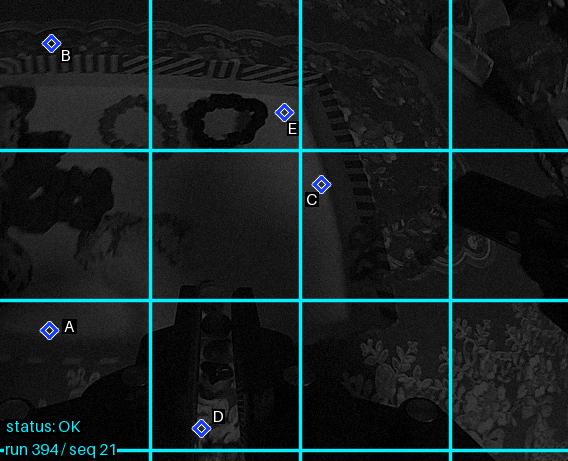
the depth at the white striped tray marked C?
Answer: 33.5 cm.
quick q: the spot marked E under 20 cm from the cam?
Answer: Nope.
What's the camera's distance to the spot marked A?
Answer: 21.3 cm.
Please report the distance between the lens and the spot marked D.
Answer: 22.8 cm.
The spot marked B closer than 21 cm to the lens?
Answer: Nope.
